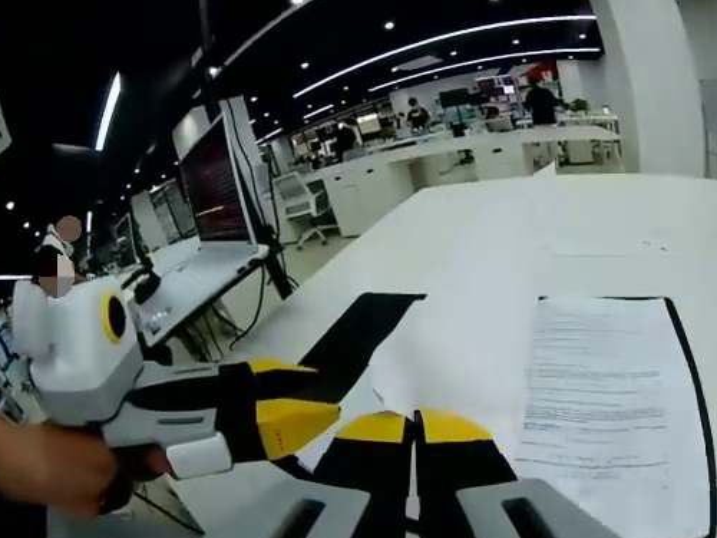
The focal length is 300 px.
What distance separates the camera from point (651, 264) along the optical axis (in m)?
0.296

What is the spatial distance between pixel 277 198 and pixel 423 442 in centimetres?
360.6

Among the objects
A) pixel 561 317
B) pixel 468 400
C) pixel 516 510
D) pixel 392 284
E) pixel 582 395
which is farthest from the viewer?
pixel 392 284

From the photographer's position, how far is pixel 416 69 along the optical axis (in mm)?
5115

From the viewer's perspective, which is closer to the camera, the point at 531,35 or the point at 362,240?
the point at 362,240

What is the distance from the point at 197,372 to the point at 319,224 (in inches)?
129.85

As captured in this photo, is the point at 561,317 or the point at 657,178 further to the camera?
the point at 657,178

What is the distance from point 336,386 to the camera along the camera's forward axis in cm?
34.2

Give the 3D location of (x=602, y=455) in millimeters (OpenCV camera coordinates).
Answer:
(175, 141, 137)

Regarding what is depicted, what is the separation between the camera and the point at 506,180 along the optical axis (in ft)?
3.009

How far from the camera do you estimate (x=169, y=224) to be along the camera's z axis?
192.43 inches

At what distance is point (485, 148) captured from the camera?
2.032 meters

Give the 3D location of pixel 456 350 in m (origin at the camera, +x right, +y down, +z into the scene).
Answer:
(0.108, 0.092, 0.317)

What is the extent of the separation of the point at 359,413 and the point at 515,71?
7132mm

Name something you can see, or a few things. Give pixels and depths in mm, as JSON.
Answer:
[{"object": "page", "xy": [468, 345], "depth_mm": 319}]

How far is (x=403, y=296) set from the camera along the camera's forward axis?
0.474 m

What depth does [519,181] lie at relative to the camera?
86.5 cm

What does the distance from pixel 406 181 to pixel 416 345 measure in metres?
2.646
